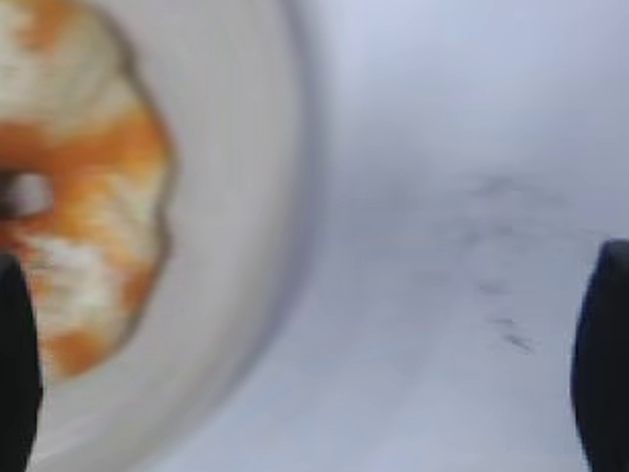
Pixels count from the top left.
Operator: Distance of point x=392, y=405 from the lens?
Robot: 28.5 cm
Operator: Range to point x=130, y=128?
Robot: 27.7 cm
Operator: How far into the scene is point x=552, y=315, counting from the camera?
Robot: 27.5 cm
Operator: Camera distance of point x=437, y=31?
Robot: 25.5 cm
